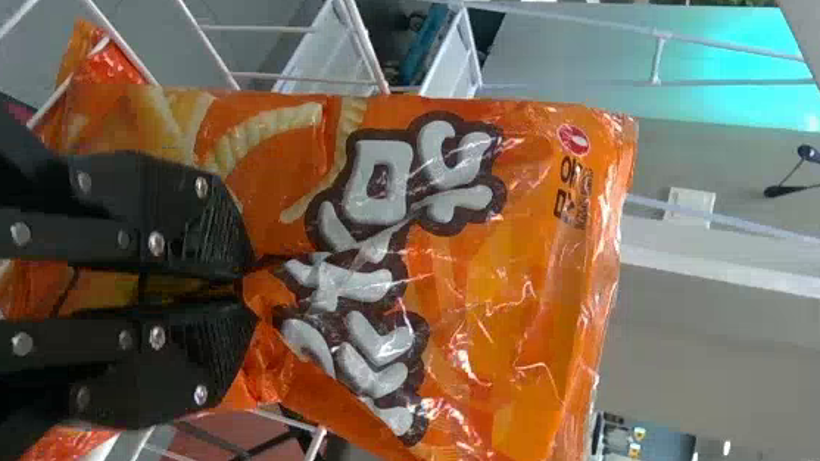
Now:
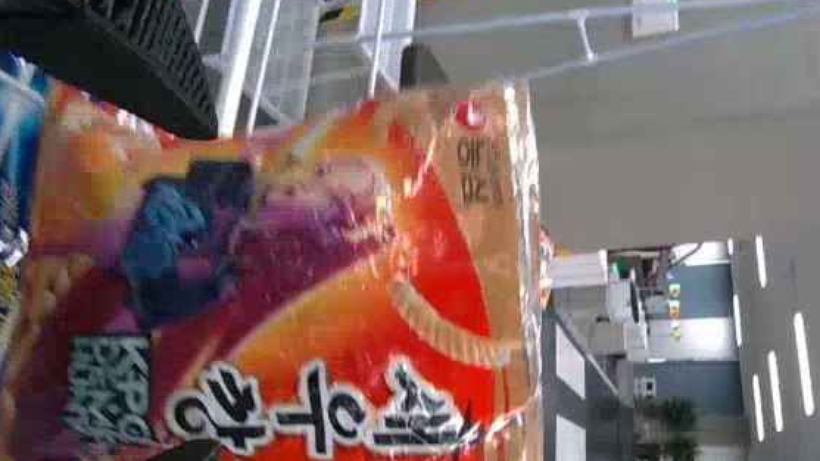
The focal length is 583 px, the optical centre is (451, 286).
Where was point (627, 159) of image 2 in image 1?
[626, 337]
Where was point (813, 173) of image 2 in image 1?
[805, 407]
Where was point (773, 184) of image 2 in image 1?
[763, 404]
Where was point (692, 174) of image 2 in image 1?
[686, 370]
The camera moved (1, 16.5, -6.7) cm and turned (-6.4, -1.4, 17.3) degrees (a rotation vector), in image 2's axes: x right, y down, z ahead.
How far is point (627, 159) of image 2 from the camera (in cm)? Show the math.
Match in image 1: (626, 337)
Lens distortion: small
Without the rotation = (626, 337) rotated by (6.4, 1.4, -17.3) degrees = (639, 216)
Shift in y = 216 - 159 = 57 px
Pixels from centre = 216 - 286 = -70 px
Depth = (focal length · move down - pixels from centre · move ahead) / shift = (583 · 16.5 - (-70) · (-6.7)) / 57 = (9619.5 - 469) / 57 = 9150.5 / 57 = 160.5 cm
